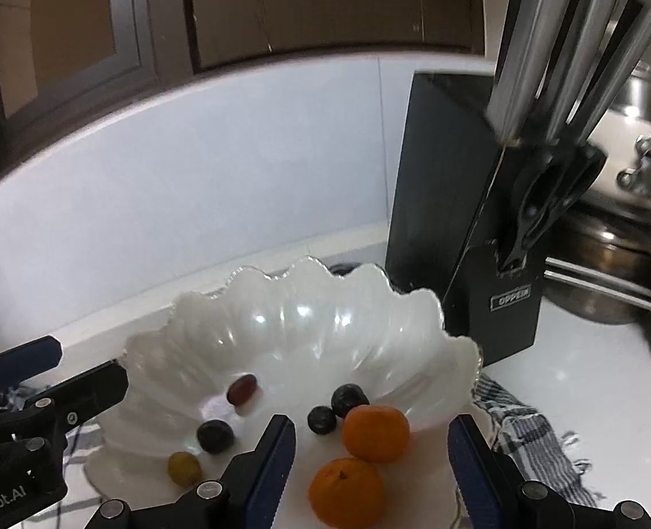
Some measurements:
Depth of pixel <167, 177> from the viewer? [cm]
31.1 centimeters.

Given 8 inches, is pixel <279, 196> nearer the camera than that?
Nope.

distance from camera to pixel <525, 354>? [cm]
27.8 centimeters.

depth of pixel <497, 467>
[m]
0.072 meters.

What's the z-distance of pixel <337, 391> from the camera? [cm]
24.7 centimeters.

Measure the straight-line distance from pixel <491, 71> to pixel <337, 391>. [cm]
38.5 centimeters.

